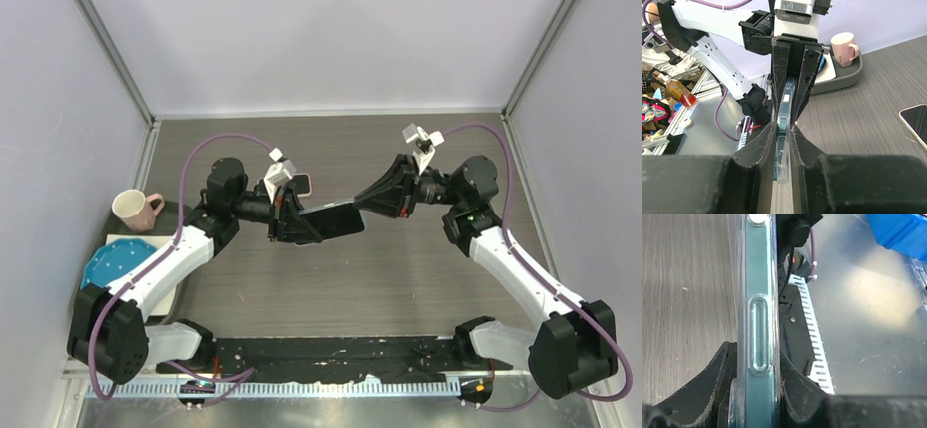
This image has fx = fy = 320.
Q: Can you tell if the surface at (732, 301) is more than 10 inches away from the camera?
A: yes
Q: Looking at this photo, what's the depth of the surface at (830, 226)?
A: 29 inches
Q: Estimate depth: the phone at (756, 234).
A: 3 inches
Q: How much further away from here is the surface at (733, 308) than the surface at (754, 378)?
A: 16 inches
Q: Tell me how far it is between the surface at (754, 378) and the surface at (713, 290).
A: 16 inches
